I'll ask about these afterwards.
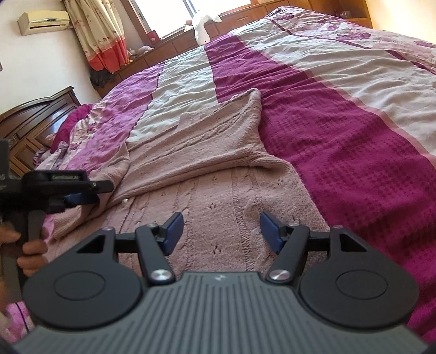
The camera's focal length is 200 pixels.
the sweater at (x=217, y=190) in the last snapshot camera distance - 21 cm
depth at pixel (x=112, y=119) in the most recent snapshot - 91 cm
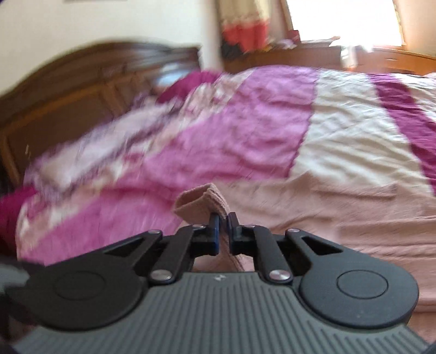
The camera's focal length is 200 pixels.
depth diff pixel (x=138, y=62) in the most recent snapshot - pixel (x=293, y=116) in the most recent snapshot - 67 cm
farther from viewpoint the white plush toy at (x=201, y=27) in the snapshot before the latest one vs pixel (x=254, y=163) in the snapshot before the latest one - the white plush toy at (x=201, y=27) in the snapshot before the latest one
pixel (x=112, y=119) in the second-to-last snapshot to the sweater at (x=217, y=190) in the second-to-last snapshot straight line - 94 cm
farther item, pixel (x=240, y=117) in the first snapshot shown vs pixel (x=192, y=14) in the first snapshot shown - pixel (x=192, y=14) in the first snapshot shown
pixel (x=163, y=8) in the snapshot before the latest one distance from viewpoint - 201 cm
